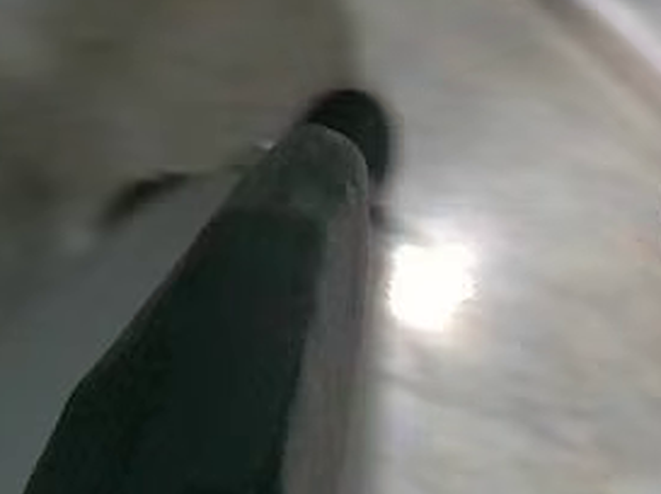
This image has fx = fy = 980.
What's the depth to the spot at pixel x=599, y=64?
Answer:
Depth: 603 mm.
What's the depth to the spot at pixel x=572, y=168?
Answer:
Depth: 617 mm.
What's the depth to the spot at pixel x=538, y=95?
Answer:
Depth: 610 mm.
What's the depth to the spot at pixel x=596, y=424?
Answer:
Depth: 644 mm.
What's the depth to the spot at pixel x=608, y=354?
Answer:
Depth: 637 mm.
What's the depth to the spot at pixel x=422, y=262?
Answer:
Depth: 637 mm.
